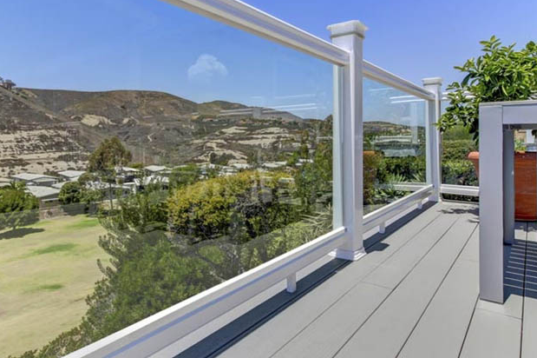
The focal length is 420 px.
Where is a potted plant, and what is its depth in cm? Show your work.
Location: (498, 88)
Edge pixels: (493, 36), (517, 218)
Size in pixels = sqrt((517 - 493)**2 + (218 - 36)**2) = 184 px
Actual size ~ 111.6 cm
Distance from the camera = focal length * actual size / size in pixels = 420 * 111.6 / 184 = 254.7 cm
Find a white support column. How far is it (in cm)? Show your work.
Location: (350, 137)
Edge pixels: (348, 21), (350, 259)
Size in pixels = sqrt((350 - 348)**2 + (259 - 21)**2) = 238 px
Actual size ~ 116.2 cm
Distance from the camera = focal length * actual size / size in pixels = 420 * 116.2 / 238 = 205.1 cm
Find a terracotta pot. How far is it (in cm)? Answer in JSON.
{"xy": [522, 182], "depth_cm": 264.7}
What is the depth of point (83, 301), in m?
1.140
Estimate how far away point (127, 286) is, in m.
1.223
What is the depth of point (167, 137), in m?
1.302
